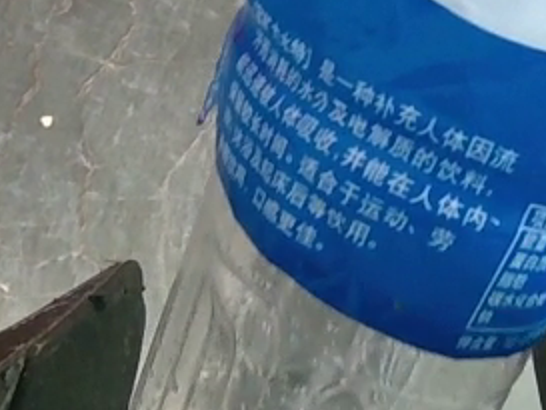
Between the spot at [363, 67] and the spot at [47, 31], the nearer to the camera turns out to be the spot at [363, 67].
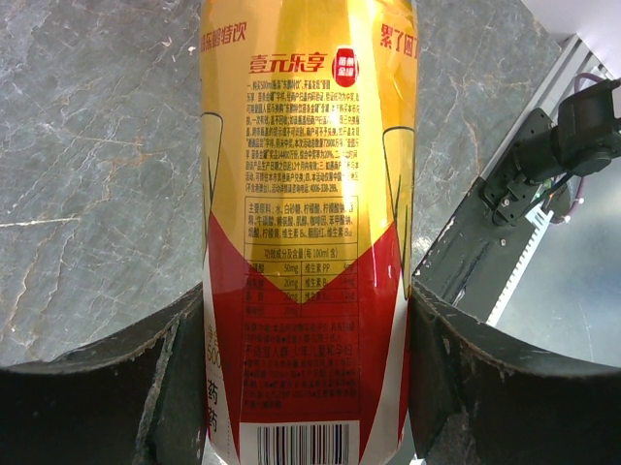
Between the spot at [214, 216] and the spot at [156, 271], the nearer to the camera turns out to be the spot at [214, 216].
